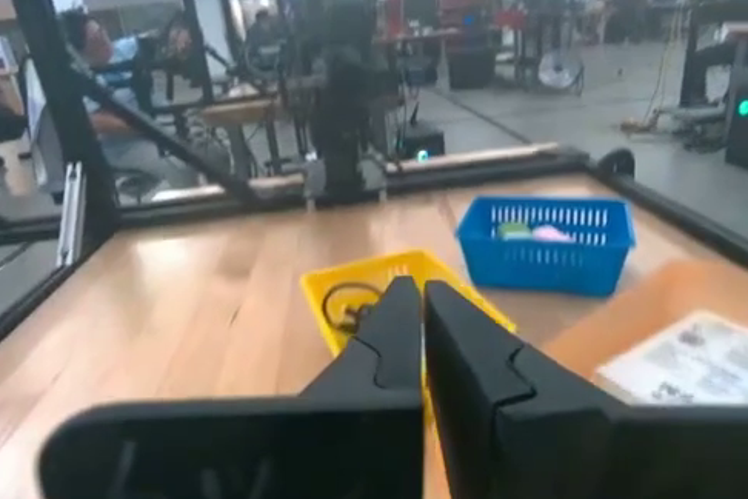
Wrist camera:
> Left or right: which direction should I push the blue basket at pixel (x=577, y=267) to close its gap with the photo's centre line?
left
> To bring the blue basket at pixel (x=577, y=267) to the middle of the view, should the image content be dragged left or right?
left
